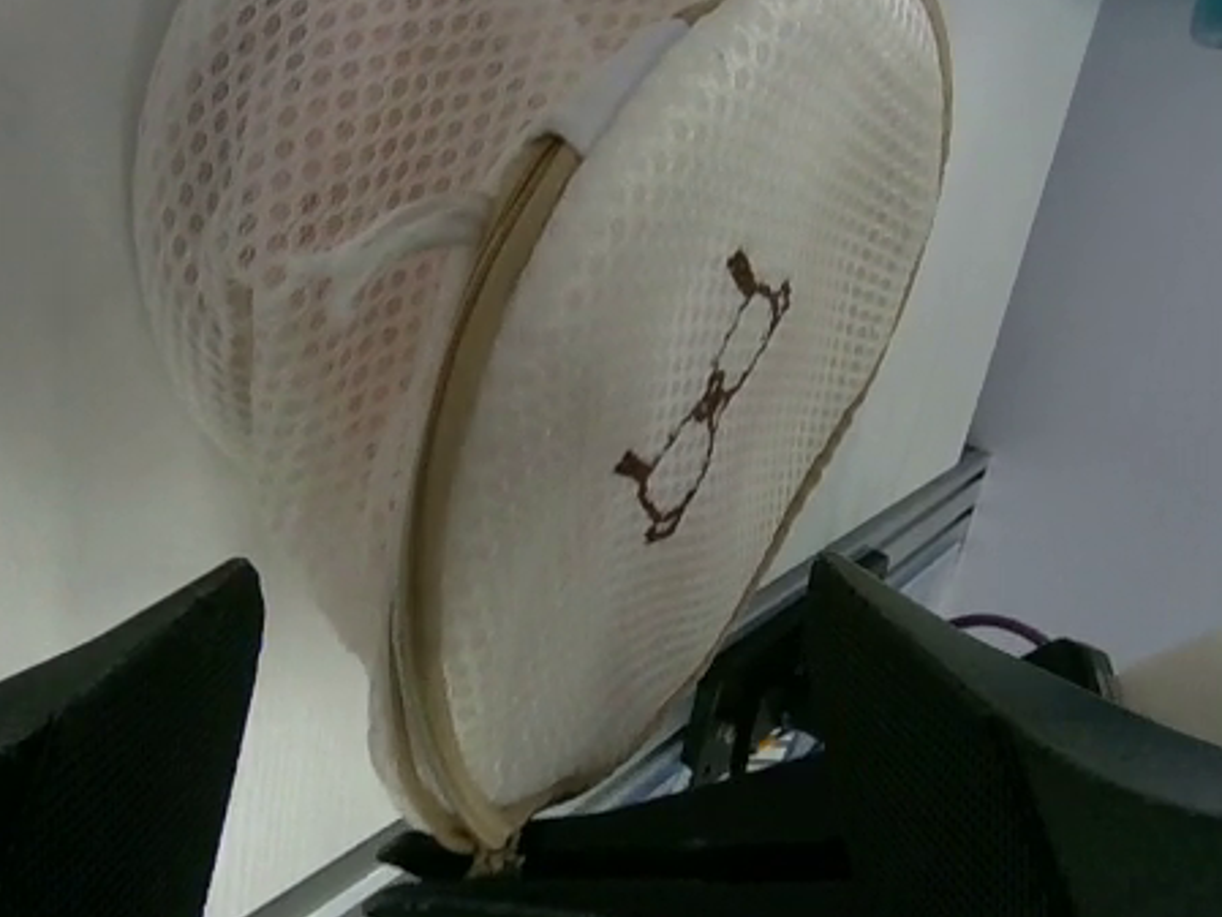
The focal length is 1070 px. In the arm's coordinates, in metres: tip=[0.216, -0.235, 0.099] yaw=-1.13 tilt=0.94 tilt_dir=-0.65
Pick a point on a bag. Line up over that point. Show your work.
Bag: at (548, 327)
Where the gripper would land: (492, 559)
Gap right in the image: about 0.009 m
Gap up in the image: about 0.033 m
Image right, in the arm's axes = (cos(yaw), sin(yaw)) = (cos(-1.13), sin(-1.13)) = (0.427, -0.904)
Image up, in the arm's axes = (-sin(yaw), cos(yaw)) = (0.904, 0.427)
Move = gap right * image right + gap up * image up = 0.009 * (0.427, -0.904) + 0.033 * (0.904, 0.427) = (0.034, 0.006) m
New position = tip + move = (0.216, -0.235) + (0.034, 0.006) = (0.250, -0.229) m
Length of the move = sqrt(0.034^2 + 0.006^2) = 0.035 m
Lined up before moving (within 0.02 m)? 0.035 >= 0.02, so no
